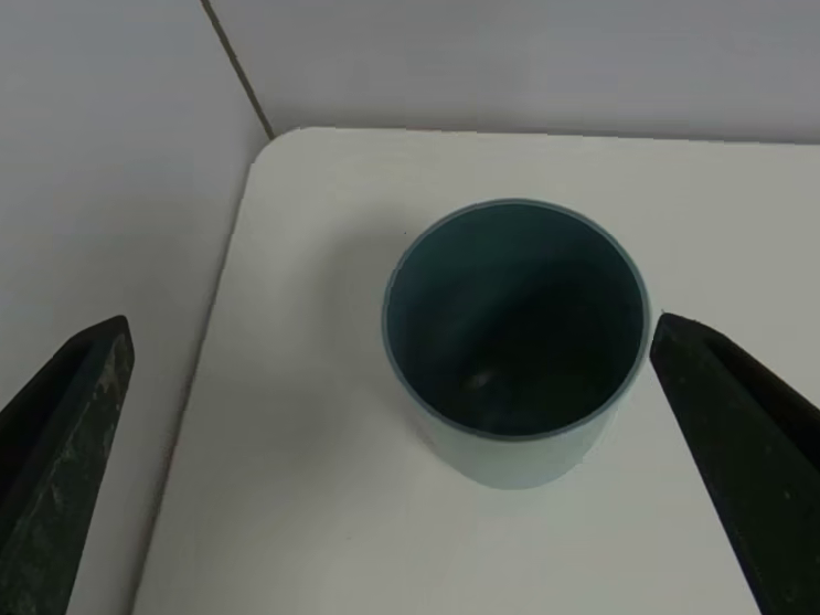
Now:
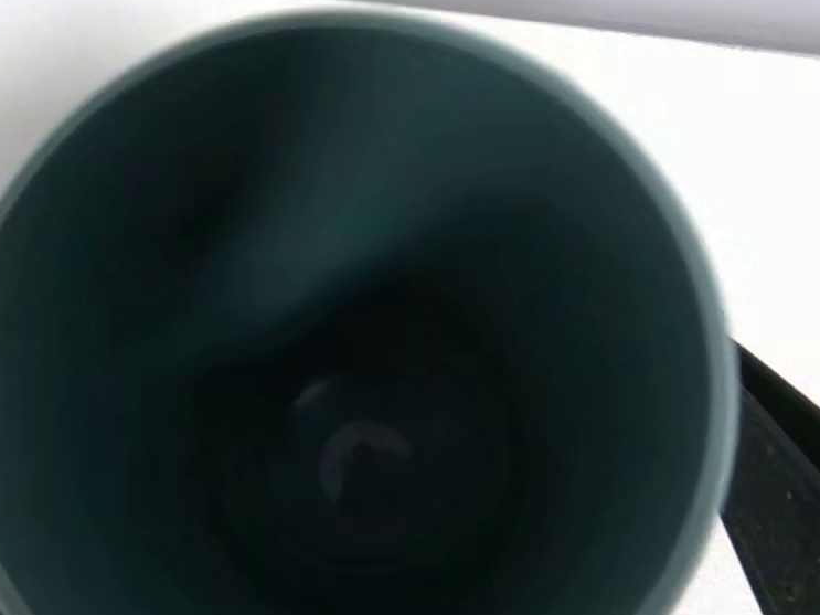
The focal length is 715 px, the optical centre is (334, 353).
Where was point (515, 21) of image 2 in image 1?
[589, 136]
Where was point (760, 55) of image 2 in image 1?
[744, 145]
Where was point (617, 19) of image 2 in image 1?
[652, 130]
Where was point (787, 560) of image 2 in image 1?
on the gripper
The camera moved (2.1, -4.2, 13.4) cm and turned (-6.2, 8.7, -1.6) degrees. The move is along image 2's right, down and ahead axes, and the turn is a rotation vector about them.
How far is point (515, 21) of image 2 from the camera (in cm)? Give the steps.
Same point in image 1: (589, 136)
Lens distortion: small
Without the rotation = (589, 136) rotated by (6.2, -8.7, 1.6) degrees = (486, 65)
Disparity in y = 65 - 21 = 44 px
Pixels from centre = 65 - 353 = -288 px
Depth = (focal length × move down - pixels from centre × move ahead) / disparity = (715 × (-4.2) - (-288) × 13.4) / 44 = (-3003 - (-3859.2)) / 44 = 856.2 / 44 = 19.5 cm
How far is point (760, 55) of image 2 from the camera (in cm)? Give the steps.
Same point in image 1: (744, 145)
Lens distortion: small
Without the rotation = (744, 145) rotated by (6.2, -8.7, 1.6) degrees = (628, 86)
Disparity in x = 628 - 760 = -132 px
Pixels from centre = 628 - 334 = 294 px
Depth = (focal length × move right - pixels from centre × move ahead) / disparity = (715 × 2.1 - 294 × 13.4) / (-132) = (1501.5 - 3939.6) / (-132) = -2438.1 / (-132) = 18.5 cm
